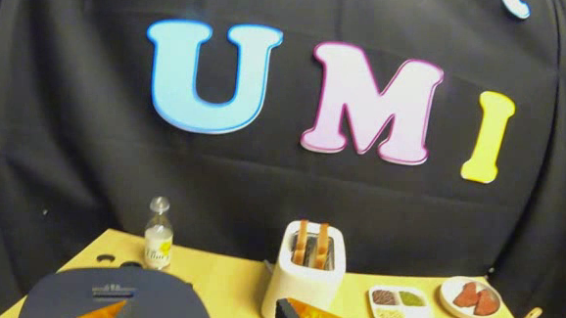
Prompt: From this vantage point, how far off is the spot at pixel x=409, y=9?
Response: Depth: 66.9 cm.

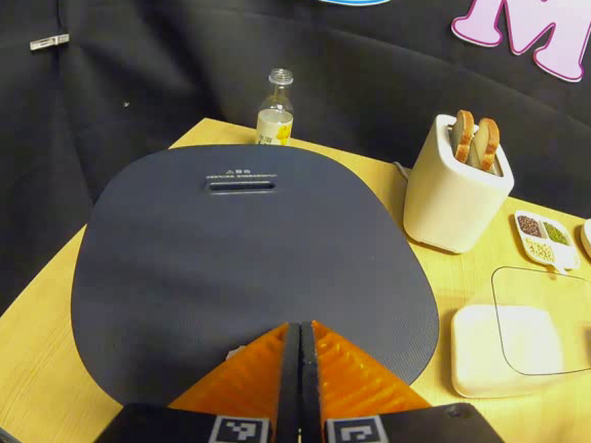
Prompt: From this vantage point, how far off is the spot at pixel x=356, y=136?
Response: Depth: 66.4 cm.

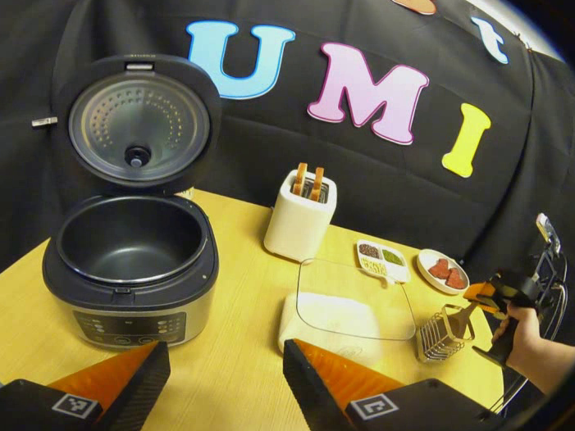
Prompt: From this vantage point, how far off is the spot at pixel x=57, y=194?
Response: Depth: 71.3 cm.

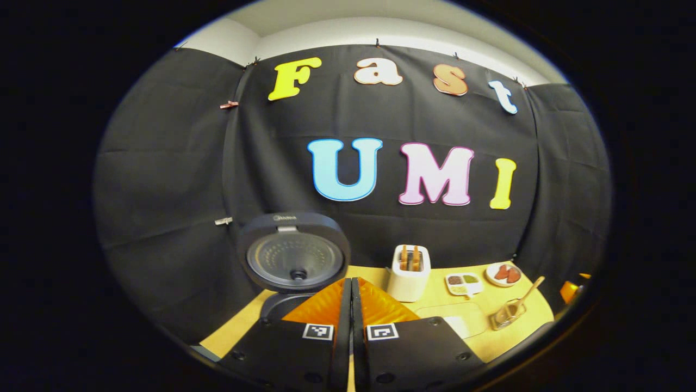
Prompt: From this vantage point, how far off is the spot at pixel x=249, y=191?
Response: Depth: 79.0 cm.

